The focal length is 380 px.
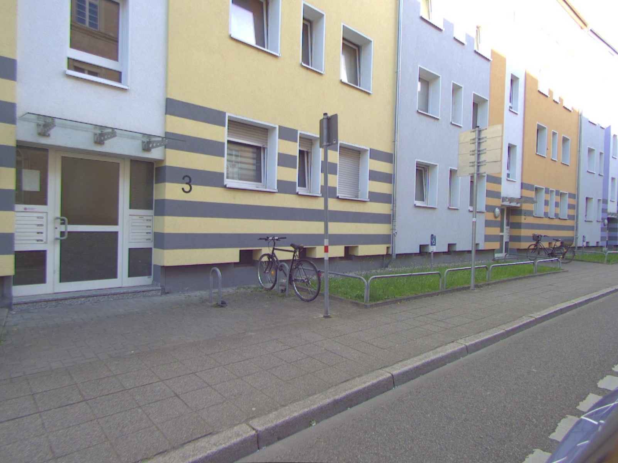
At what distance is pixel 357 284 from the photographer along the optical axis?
24.5ft

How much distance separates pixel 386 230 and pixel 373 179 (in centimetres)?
145

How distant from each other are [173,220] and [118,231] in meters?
0.89

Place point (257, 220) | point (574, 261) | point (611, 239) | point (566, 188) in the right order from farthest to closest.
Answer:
point (611, 239) > point (566, 188) > point (574, 261) > point (257, 220)

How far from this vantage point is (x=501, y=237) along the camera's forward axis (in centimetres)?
1575

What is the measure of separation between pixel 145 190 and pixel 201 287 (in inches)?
77.6

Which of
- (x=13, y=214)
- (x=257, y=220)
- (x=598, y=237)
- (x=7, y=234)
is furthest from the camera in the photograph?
(x=598, y=237)

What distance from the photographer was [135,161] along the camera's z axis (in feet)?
21.1

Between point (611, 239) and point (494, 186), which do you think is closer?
point (494, 186)

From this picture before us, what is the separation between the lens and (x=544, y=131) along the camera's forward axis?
18.9 m

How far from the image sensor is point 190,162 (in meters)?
6.66

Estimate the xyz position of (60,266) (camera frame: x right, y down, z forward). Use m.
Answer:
(-3.80, 0.51, 5.63)

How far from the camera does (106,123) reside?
225 inches

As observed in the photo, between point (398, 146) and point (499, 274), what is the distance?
4260 mm

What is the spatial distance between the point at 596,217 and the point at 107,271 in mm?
26767

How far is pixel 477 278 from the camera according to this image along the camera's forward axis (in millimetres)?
9483

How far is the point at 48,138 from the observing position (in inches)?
205

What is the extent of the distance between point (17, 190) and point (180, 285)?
2850mm

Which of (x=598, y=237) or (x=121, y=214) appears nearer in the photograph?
(x=121, y=214)

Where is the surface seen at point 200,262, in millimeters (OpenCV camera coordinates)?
(-1979, 537, 6865)

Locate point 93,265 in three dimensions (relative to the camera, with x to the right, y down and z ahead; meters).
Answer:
(-3.47, 0.52, 5.97)

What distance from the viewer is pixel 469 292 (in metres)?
8.17

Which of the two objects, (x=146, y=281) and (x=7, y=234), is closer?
(x=7, y=234)
